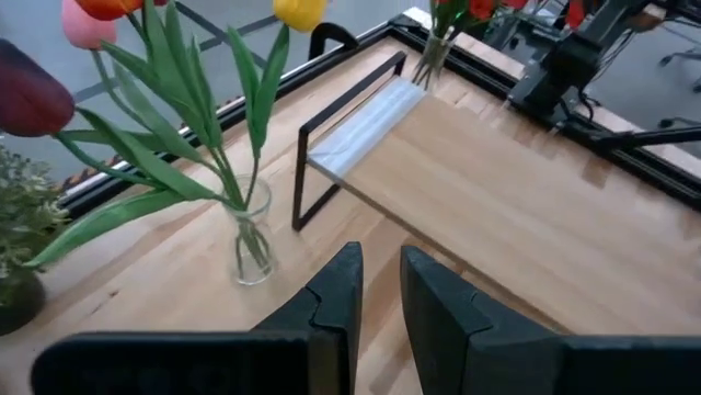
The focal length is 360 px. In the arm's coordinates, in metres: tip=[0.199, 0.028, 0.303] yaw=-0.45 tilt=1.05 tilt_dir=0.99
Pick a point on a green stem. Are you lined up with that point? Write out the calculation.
Green stem: pixel (129, 177)
Where the gripper would land if it went straight down: below the image
Gap right in the image: about -0.137 m
Gap up in the image: about 0.103 m
Image right, in the arm's axes = (cos(yaw), sin(yaw)) = (cos(-0.45), sin(-0.45)) = (0.900, -0.435)
Image up, in the arm's axes = (-sin(yaw), cos(yaw)) = (0.435, 0.900)
Move = gap right * image right + gap up * image up = -0.137 * (0.900, -0.435) + 0.103 * (0.435, 0.900) = (-0.078, 0.152) m
Goal = tip + move = (0.199, 0.028) + (-0.078, 0.152) = (0.121, 0.180) m
Length of the move = sqrt((-0.078)^2 + 0.152^2) = 0.171 m
Lined up (within 0.02 m)? 0.171 >= 0.02, so no
